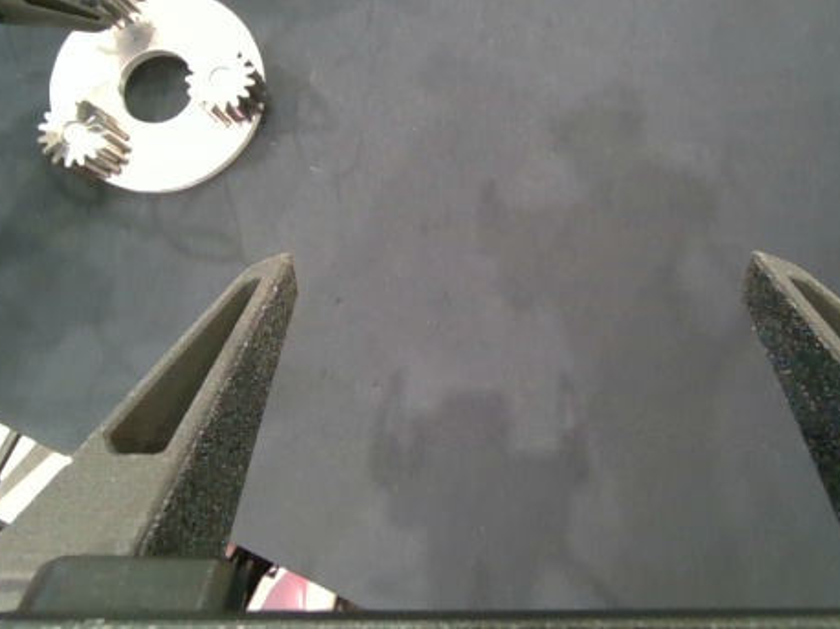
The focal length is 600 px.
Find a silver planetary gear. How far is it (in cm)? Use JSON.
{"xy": [226, 81], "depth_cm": 38.0}
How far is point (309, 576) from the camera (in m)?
0.354
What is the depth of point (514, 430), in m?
0.364
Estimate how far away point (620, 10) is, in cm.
39.6
